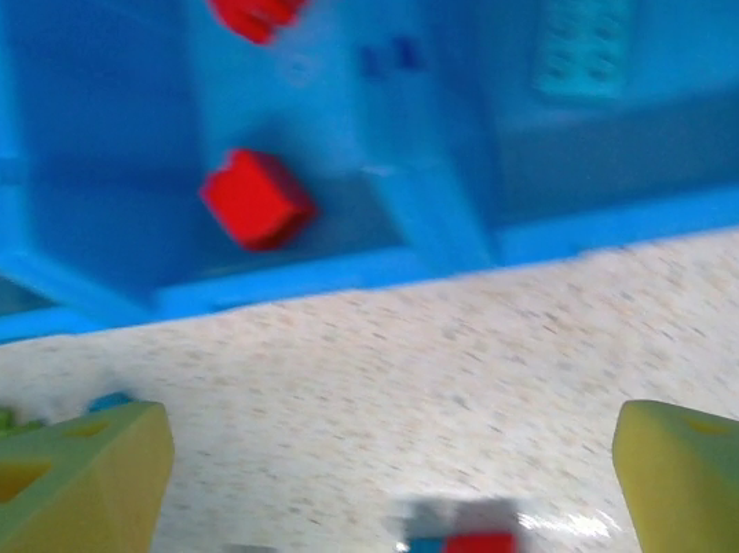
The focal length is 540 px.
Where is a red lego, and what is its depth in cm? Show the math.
Location: (258, 201)
Opposite edges: (225, 164), (290, 239)
Apparent span = √((290 − 225)² + (239 − 164)²) = 99 px
Actual span ≈ 4.8 cm
Depth = focal length × actual span / apparent span = 540 × 4.8 / 99 = 26.2 cm
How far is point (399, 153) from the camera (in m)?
0.147
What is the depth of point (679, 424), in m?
0.078
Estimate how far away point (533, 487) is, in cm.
24.5
